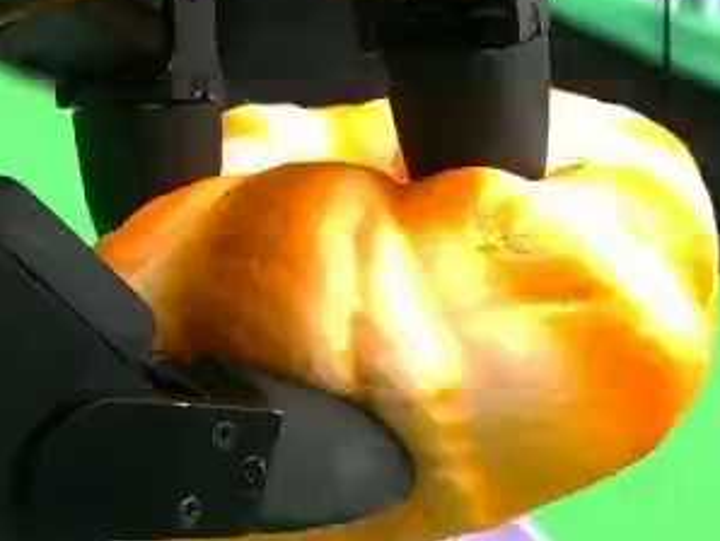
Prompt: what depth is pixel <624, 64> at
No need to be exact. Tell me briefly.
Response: 84 cm or so.

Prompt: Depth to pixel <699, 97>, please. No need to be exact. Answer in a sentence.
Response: Its depth is about 84 cm.

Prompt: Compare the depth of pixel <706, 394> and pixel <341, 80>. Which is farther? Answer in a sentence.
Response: Pixel <341, 80> is deeper.

